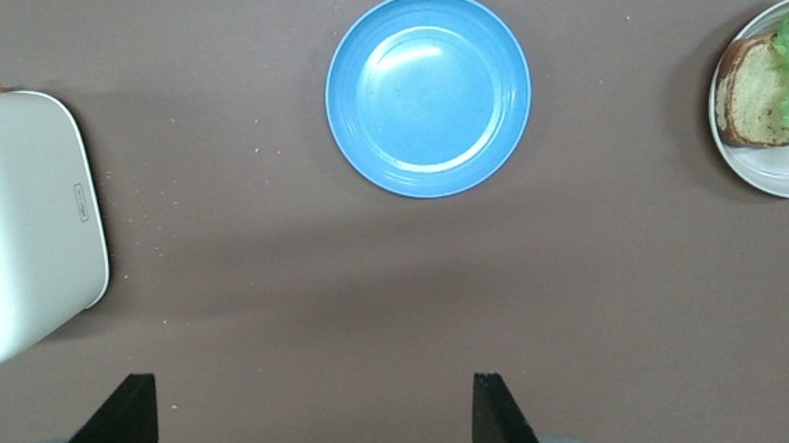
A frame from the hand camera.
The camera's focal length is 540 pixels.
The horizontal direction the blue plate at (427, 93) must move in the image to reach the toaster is left.
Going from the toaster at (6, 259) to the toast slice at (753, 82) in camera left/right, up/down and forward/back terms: 64.4 cm to the right, 15.3 cm up and 8.9 cm forward.
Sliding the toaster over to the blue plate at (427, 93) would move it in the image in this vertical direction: up.
